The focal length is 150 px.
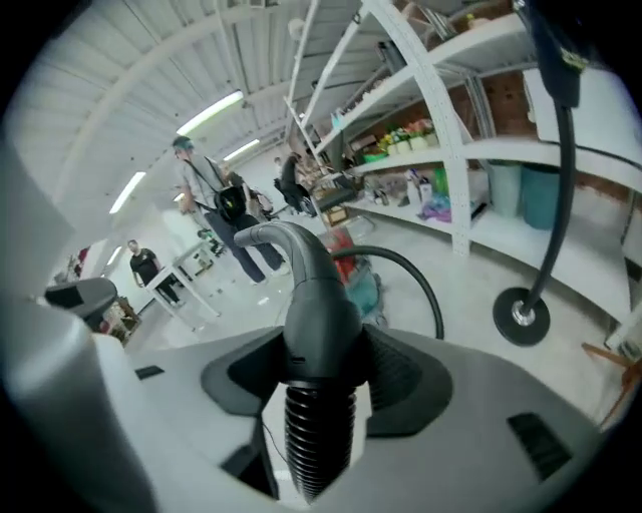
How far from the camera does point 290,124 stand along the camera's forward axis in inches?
156.30

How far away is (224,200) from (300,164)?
2793 mm

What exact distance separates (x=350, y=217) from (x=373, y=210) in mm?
563

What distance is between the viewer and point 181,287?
403.7 cm

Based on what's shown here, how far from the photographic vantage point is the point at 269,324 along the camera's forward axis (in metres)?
1.061

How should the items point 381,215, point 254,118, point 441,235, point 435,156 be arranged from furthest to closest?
point 254,118, point 381,215, point 441,235, point 435,156

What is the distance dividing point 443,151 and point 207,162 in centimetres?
174.2

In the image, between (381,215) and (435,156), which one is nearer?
(435,156)

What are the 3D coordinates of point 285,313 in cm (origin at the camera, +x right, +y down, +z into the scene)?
(-26.6, 46.0, 108.4)

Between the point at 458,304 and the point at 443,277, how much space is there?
194mm

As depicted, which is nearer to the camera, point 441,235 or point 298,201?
point 441,235

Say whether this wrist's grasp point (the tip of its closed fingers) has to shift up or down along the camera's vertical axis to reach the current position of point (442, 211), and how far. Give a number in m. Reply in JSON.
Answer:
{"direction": "up", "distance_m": 0.315}

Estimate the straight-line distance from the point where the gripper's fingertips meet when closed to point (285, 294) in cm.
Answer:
126.3

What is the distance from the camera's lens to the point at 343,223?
2.001 metres

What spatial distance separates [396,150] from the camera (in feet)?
3.546

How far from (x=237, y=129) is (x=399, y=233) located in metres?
4.919

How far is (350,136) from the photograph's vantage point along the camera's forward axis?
187.7 centimetres

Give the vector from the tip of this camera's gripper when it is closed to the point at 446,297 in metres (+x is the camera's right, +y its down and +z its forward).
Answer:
(0.650, 0.175, 0.518)

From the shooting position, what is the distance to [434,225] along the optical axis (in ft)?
2.818

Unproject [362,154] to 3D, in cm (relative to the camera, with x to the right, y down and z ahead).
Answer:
(41.8, -97.2, 132.9)

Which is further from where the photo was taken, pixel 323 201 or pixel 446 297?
pixel 323 201

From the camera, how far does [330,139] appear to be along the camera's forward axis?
57.87 inches

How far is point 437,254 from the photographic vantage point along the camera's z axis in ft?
2.824

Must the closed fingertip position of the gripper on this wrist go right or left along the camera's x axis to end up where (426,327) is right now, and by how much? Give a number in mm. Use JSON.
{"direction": "right", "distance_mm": 494}

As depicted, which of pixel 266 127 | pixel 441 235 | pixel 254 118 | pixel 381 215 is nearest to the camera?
pixel 441 235

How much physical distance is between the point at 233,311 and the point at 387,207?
6.327 feet

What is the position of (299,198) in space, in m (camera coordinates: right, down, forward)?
(-0.479, -1.214, 3.309)
